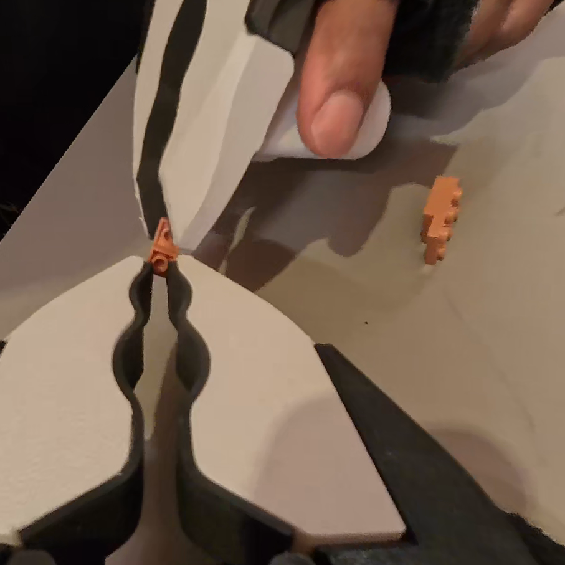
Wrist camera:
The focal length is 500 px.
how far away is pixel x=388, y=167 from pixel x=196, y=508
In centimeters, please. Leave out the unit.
16

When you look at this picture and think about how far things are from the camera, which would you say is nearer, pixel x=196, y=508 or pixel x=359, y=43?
pixel x=196, y=508

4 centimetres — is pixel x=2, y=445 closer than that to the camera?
No

